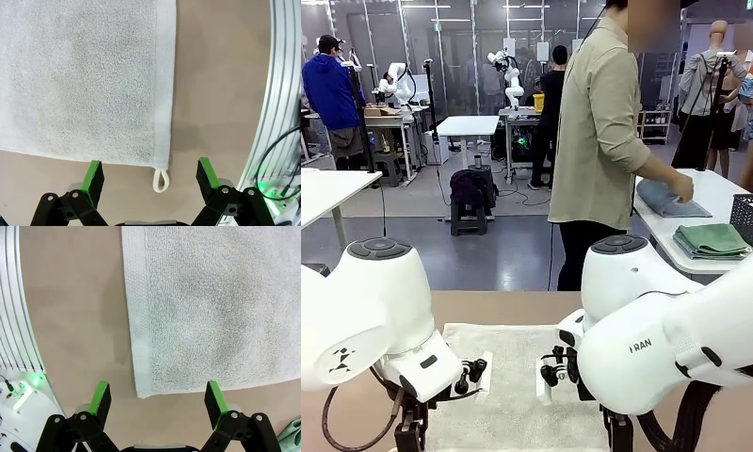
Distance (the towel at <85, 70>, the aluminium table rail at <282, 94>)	36 centimeters
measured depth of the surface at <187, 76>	15 centimeters
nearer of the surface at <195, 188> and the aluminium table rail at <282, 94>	the surface at <195, 188>
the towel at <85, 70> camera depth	16 centimeters
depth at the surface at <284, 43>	24 centimeters
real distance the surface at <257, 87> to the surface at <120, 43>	14 centimeters
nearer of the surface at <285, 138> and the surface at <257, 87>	the surface at <257, 87>
